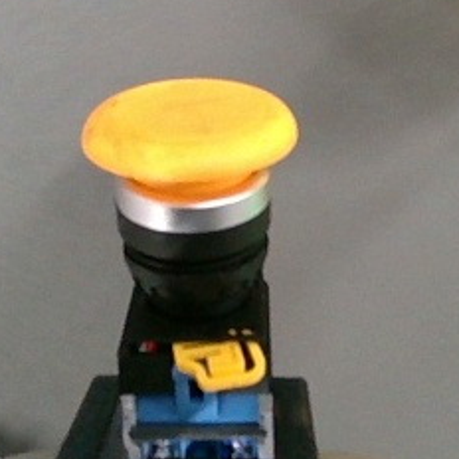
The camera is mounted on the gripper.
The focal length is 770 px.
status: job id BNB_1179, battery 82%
[request] How wide is the yellow-capped button near (186,137) where the fingers would close on it? (Unit: centimeters)
[reply] 3.8 centimeters.
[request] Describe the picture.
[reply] A push button with a wide yellow-orange mushroom-shaped cap, a silver ring and a black body stands upright, with a yellow lever and blue parts below it.
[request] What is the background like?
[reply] A plain grey surface.
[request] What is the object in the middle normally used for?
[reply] It is pressed by hand to operate a switch on a machine or control panel.
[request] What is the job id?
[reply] BNB_1179
